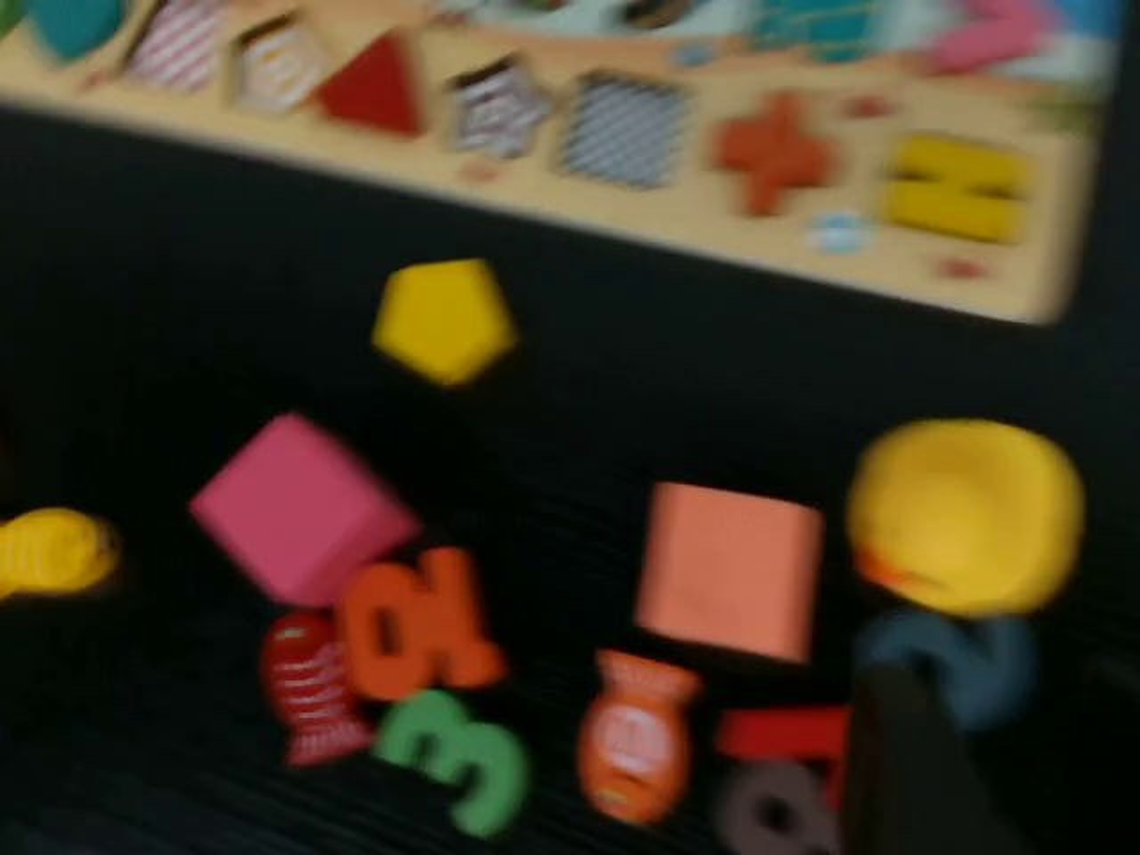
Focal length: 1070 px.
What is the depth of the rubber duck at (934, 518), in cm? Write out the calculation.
True size: about 6.1 cm
Opposite edges: (848, 518), (1082, 518)
Size in the image = 1082 - 848 = 234 px
Distance from the camera = focal length * true size / size in the image = 1070 * 6.1 / 234 = 27.9 cm
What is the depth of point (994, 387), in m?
0.31
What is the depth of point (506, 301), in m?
0.33
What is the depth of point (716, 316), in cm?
32.4
